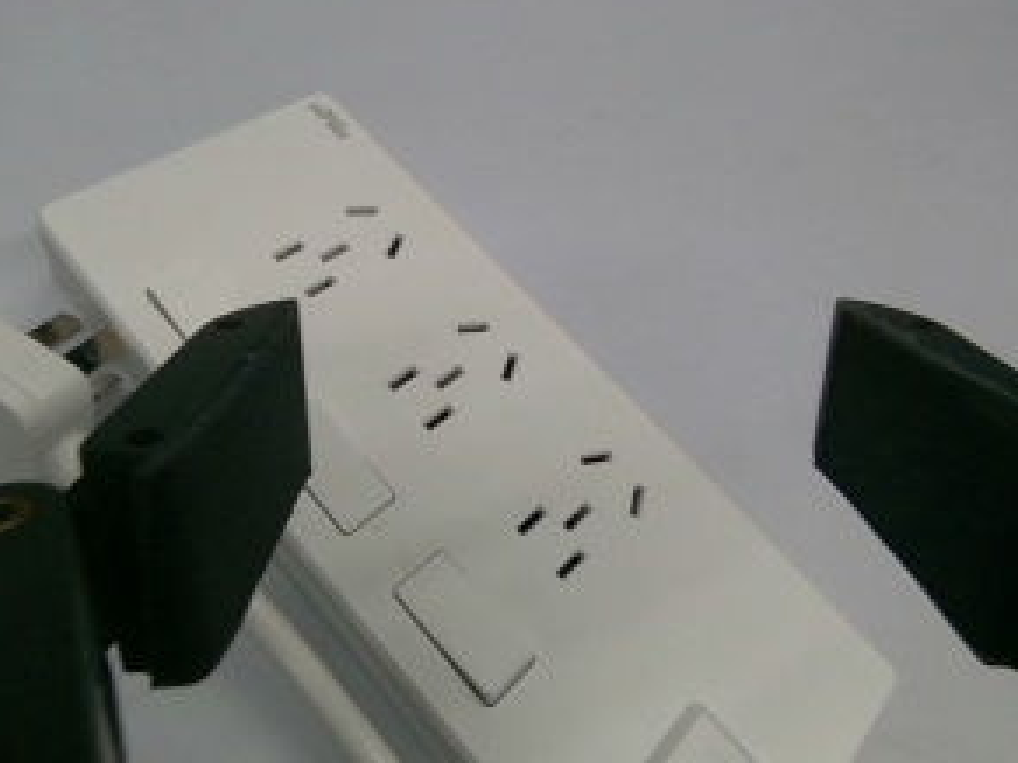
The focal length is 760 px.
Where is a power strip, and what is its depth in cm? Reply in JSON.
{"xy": [543, 579], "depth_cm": 16.3}
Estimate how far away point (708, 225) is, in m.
0.266
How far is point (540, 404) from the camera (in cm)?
18.5
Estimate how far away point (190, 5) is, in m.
0.254
